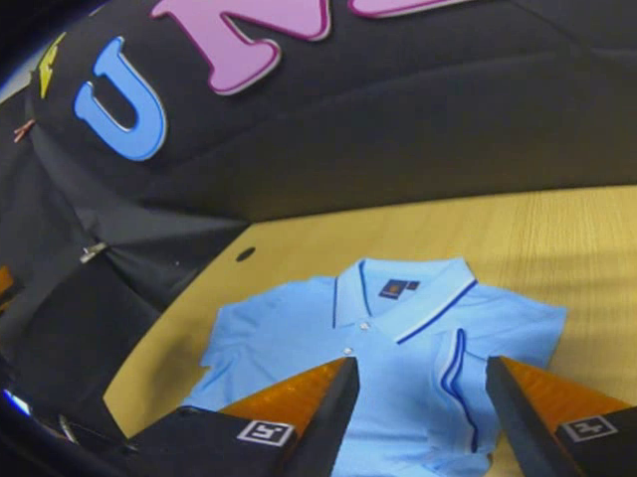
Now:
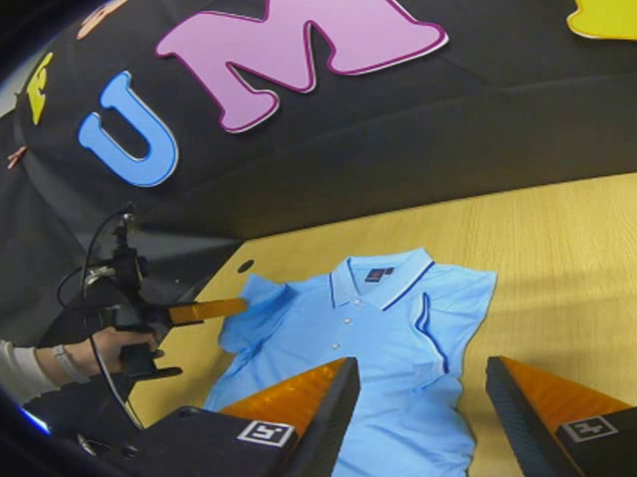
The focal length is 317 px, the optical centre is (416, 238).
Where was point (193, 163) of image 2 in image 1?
[184, 132]
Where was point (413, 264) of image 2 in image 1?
[448, 280]
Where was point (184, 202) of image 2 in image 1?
[178, 176]
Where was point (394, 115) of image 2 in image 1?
[437, 75]
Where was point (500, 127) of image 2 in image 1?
[578, 104]
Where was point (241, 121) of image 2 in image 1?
[233, 80]
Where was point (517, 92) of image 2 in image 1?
[606, 60]
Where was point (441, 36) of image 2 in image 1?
out of view
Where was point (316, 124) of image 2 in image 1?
[330, 82]
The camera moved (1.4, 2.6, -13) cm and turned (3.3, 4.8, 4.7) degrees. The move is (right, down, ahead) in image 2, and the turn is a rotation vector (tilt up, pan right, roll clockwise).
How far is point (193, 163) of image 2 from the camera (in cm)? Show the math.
In image 1: (184, 132)
Lens distortion: too large to triangulate
Depth ≈ 50.0 cm
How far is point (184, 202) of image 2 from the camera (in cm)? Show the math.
In image 1: (178, 176)
Lens distortion: too large to triangulate
Depth ≈ 59.7 cm
